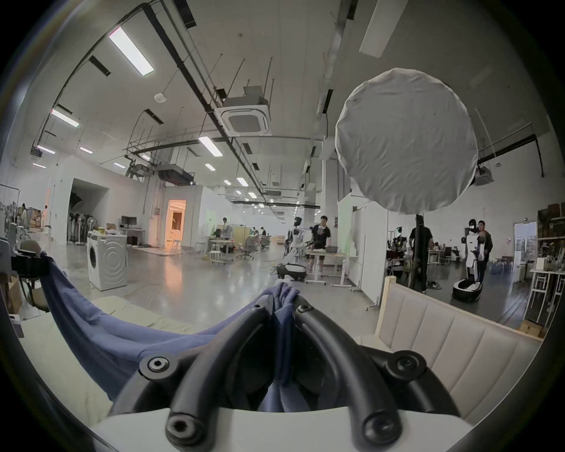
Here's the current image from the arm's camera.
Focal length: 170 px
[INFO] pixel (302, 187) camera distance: 26.5 feet.
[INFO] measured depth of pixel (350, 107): 2.3 feet.
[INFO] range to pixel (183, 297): 7.1 feet.
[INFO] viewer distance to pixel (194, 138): 19.6 feet.
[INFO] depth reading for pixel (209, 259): 18.1 feet.
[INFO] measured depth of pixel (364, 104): 2.1 feet.
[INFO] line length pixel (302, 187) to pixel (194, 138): 18.3 feet.
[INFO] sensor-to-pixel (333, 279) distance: 13.1 feet.
